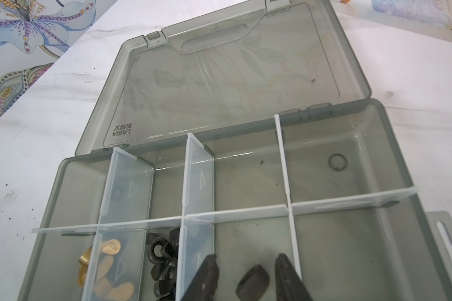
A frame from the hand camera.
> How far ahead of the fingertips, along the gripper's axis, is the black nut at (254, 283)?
The approach-axis offset between the TCP and the black nut at (254, 283) is 0.034 m.
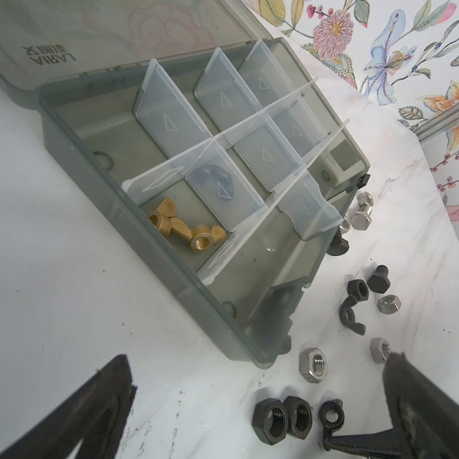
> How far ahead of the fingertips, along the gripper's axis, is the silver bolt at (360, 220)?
The approach-axis offset between the TCP and the silver bolt at (360, 220) is 0.262 m.
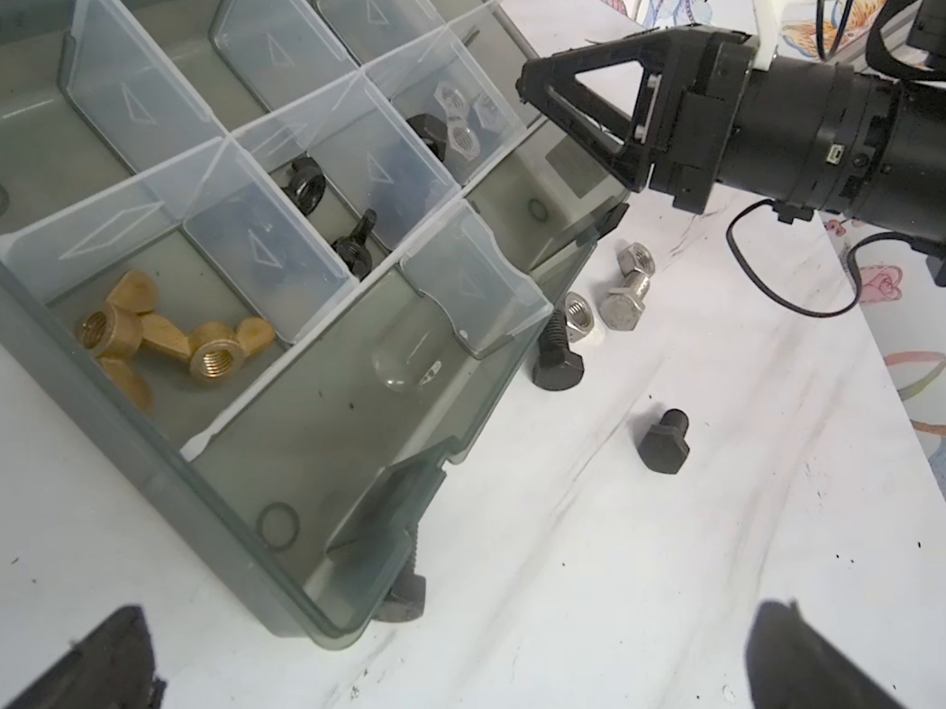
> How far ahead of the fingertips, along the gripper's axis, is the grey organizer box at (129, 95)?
The approach-axis offset between the TCP and the grey organizer box at (129, 95) is 0.155 m.
